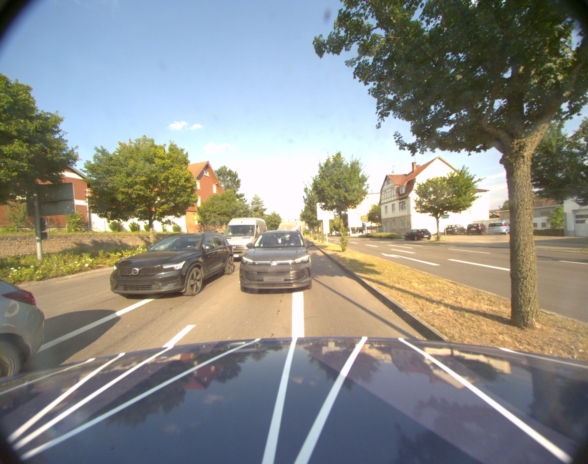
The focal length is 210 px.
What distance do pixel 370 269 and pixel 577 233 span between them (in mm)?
29603

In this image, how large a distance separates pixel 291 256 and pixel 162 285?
2.95 meters

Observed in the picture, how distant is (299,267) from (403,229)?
35.3m

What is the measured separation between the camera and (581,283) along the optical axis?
571 centimetres

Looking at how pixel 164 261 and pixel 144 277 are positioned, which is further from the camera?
pixel 164 261

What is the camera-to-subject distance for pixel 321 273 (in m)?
8.19

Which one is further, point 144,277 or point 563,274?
point 563,274

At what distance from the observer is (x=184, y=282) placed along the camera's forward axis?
16.0ft

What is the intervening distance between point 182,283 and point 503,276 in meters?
9.52

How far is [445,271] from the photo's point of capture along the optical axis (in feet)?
25.3

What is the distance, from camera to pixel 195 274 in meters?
5.56

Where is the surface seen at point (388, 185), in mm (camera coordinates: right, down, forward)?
(17938, -9466, 39861)

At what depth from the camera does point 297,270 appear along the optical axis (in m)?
4.86

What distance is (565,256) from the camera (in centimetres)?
1033

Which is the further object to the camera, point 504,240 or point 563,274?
point 504,240

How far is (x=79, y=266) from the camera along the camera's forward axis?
875 cm

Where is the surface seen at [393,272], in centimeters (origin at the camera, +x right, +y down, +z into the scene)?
(350, 135, 735)

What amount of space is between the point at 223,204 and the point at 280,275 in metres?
21.6

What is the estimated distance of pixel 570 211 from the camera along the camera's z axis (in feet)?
70.9

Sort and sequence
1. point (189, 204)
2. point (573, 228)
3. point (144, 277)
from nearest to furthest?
point (144, 277), point (189, 204), point (573, 228)

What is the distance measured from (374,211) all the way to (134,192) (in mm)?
47690

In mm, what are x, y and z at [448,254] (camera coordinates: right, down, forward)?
(9532, 1227, 12822)

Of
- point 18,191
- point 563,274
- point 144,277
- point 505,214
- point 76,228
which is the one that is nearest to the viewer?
point 144,277
